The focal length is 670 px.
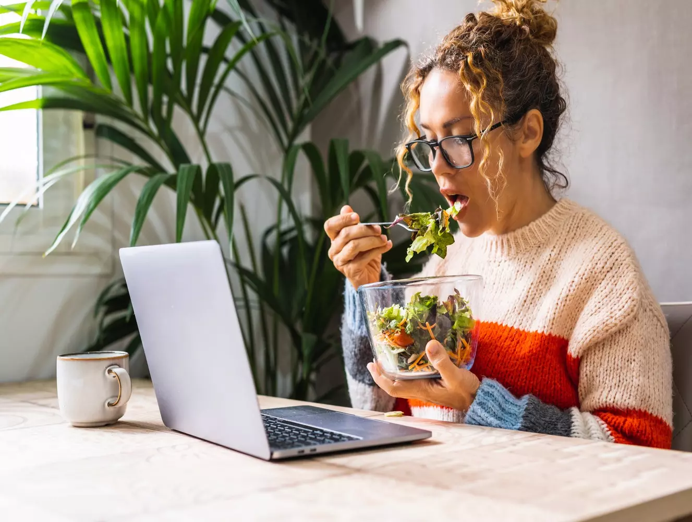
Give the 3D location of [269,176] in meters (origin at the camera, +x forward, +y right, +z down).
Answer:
(2.22, -0.25, -0.28)

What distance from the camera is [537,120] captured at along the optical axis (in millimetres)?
1251

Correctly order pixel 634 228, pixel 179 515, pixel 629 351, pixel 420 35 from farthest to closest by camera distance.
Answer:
pixel 420 35 > pixel 634 228 > pixel 629 351 > pixel 179 515

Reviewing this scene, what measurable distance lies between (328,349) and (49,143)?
3.11ft

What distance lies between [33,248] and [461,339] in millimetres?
1215

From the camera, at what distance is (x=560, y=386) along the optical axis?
1161 mm

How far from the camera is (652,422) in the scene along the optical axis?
1060 mm

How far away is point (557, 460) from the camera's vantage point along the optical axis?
2.33 feet

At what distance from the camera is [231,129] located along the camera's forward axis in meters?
2.13

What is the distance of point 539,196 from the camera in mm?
1316

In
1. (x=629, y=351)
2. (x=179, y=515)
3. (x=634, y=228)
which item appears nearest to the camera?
(x=179, y=515)

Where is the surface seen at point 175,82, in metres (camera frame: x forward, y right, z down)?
(1.67, -0.42, -0.44)

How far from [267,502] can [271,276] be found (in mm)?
1501

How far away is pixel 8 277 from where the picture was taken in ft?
5.43

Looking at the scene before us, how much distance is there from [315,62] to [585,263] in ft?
4.46

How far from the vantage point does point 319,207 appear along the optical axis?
2318 millimetres

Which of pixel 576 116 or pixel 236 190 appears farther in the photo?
pixel 236 190

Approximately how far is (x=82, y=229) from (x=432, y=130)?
103cm

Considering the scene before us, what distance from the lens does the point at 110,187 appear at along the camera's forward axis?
1497mm

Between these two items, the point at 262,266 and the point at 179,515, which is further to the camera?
the point at 262,266

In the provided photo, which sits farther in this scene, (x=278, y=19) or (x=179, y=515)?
(x=278, y=19)

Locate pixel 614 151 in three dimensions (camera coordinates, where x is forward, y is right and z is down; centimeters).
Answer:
(154, 61, -25)

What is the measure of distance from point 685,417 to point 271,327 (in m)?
1.32
